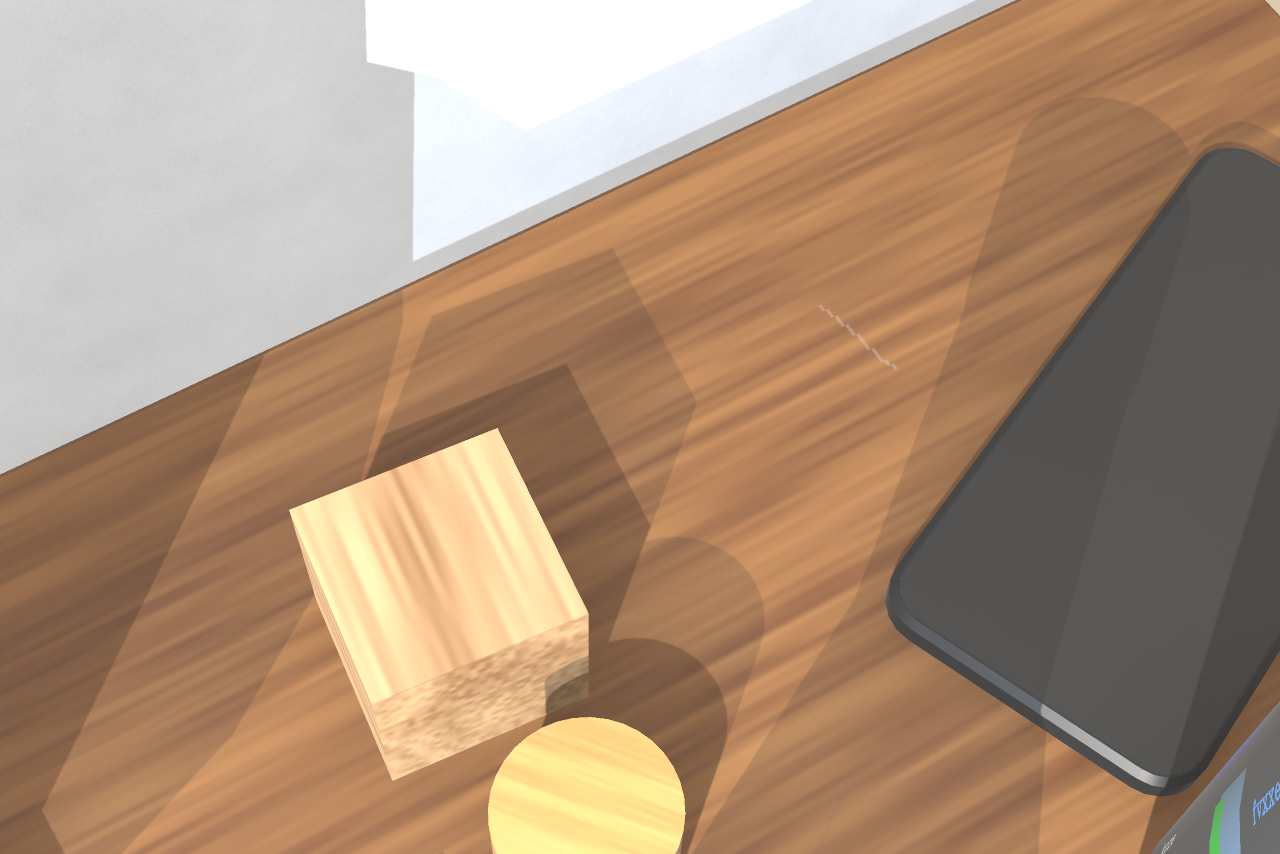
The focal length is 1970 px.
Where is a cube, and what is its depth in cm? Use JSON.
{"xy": [445, 602], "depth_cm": 34.2}
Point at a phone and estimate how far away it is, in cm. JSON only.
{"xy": [1131, 503], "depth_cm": 39.0}
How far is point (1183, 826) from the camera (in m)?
0.33
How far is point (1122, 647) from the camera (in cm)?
37.5
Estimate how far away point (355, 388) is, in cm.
40.8
